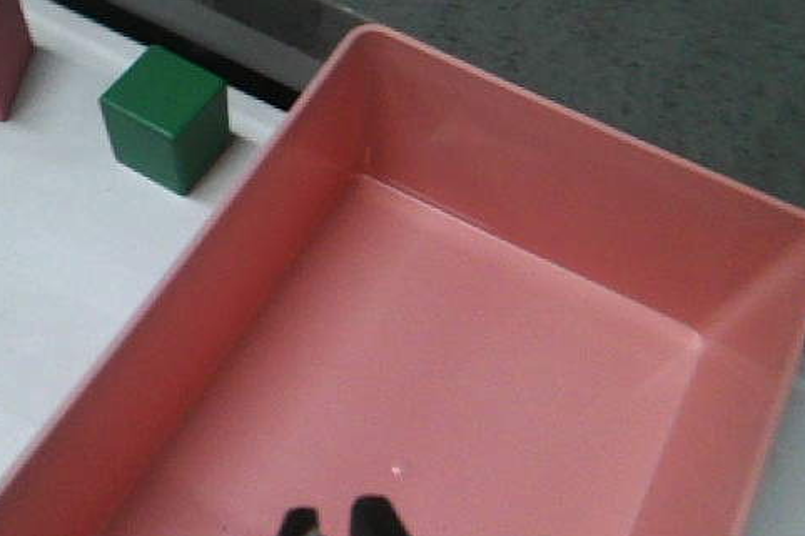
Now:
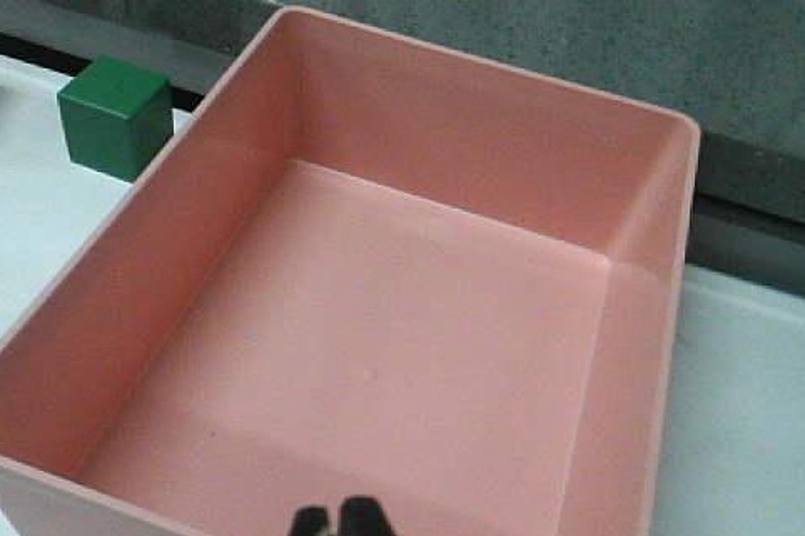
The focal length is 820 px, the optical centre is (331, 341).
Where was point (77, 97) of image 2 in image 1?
[122, 106]
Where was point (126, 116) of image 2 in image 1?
[172, 134]
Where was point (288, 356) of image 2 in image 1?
[320, 437]
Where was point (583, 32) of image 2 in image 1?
[724, 68]
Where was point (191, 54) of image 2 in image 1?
[256, 40]
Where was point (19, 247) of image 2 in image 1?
[50, 272]
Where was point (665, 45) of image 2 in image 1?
out of view
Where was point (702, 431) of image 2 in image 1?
out of view
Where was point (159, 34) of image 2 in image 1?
[220, 18]
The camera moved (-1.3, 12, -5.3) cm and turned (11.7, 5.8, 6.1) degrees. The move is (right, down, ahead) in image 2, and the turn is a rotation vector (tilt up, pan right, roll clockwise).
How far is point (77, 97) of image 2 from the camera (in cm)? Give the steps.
Match in image 1: (122, 106)
Lens distortion: small
Corrected for the turn = (122, 106) rotated by (-11.7, -5.8, -6.1) degrees = (24, 302)
Shift in y = 302 - 97 = 205 px
Pixels from centre = 302 - 341 = -39 px
Depth = (focal length * move down - pixels from centre * move ahead) / shift = (820 * 12 - (-39) * (-5.3)) / 205 = (9840 - 206.7) / 205 = 9633.3 / 205 = 47.0 cm
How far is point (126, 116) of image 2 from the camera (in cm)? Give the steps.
Match in image 1: (172, 134)
Lens distortion: small
Corrected for the turn = (172, 134) rotated by (-11.7, -5.8, -6.1) degrees = (77, 325)
Shift in y = 325 - 116 = 209 px
Pixels from centre = 325 - 341 = -16 px
Depth = (focal length * move down - pixels from centre * move ahead) / shift = (820 * 12 - (-16) * (-5.3)) / 209 = (9840 - 84.8) / 209 = 9755.2 / 209 = 46.7 cm
